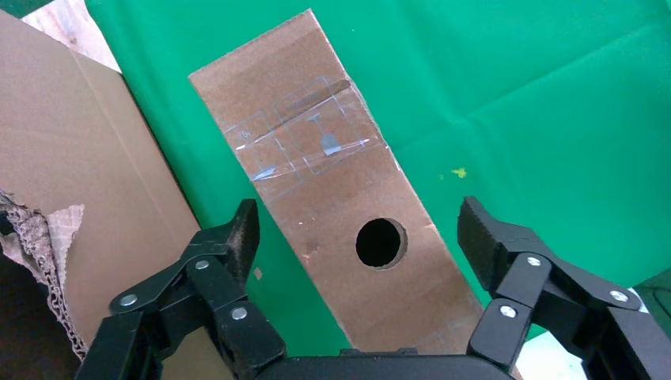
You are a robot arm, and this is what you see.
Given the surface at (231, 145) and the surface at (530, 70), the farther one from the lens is the surface at (530, 70).
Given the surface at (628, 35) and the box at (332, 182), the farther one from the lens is the surface at (628, 35).
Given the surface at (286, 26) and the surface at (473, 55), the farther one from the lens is the surface at (473, 55).
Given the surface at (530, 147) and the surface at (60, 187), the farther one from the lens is the surface at (530, 147).
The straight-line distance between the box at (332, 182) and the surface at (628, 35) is 45.9 cm.
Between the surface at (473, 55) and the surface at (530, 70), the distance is 6.8 cm.
